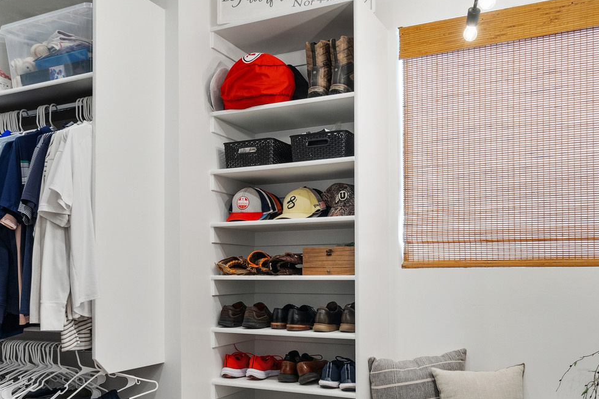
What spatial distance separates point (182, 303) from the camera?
2.47 m

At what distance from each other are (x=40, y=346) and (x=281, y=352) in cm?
114

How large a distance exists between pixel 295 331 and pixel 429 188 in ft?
3.06

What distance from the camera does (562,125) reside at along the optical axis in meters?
2.39

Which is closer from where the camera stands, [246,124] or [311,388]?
[311,388]

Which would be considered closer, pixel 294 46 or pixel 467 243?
pixel 467 243

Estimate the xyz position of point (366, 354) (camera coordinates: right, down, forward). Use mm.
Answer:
(298, 686, 2349)

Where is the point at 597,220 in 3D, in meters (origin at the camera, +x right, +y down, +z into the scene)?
(1.27, 0.09, 2.27)

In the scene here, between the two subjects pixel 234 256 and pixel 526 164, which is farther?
pixel 234 256

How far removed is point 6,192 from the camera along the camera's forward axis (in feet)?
7.33

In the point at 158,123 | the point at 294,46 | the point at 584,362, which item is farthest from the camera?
the point at 294,46

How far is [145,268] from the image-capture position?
243 cm

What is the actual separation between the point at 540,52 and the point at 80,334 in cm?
229

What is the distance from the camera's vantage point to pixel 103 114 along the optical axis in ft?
7.58

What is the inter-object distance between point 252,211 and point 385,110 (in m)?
0.81

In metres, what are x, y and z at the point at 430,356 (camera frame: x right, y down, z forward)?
(0.61, 0.73, 2.44)

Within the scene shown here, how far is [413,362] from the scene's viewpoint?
7.72 ft

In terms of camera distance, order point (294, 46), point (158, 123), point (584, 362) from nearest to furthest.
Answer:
point (584, 362) → point (158, 123) → point (294, 46)

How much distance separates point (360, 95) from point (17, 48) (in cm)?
151

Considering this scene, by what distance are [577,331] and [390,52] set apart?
158cm

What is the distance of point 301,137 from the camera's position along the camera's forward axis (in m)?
2.64

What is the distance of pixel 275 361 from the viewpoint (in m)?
2.68

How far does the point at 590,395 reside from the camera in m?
2.16
